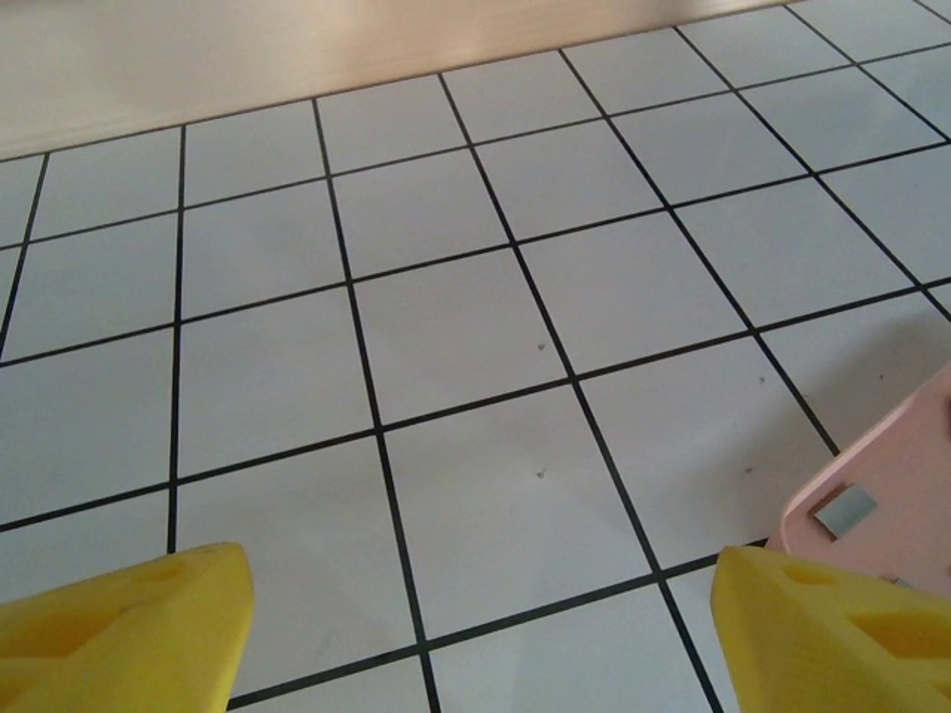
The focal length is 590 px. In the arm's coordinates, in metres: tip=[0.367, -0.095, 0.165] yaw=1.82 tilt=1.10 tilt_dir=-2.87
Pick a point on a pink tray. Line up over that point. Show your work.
Pink tray: pixel (899, 461)
Spot straight below the gripper: (497, 697)
Gap right in the image ≈ 0.181 m
Gap up in the image ≈ 0.090 m
Image right, in the arm's axes = (cos(yaw), sin(yaw)) = (cos(1.82), sin(1.82)) = (-0.247, 0.969)
Image up, in the arm's axes = (-sin(yaw), cos(yaw)) = (-0.969, -0.247)
Move = gap right × image right + gap up × image up = 0.181 × (-0.247, 0.969) + 0.090 × (-0.969, -0.247) = (-0.132, 0.153) m
New position = tip + move = (0.367, -0.095) + (-0.132, 0.153) = (0.235, 0.058) m
Distance to move = √((-0.132)² + 0.153²) = 0.202 m
Lined up already (within 0.02 m)? 0.202 ≥ 0.02, so no
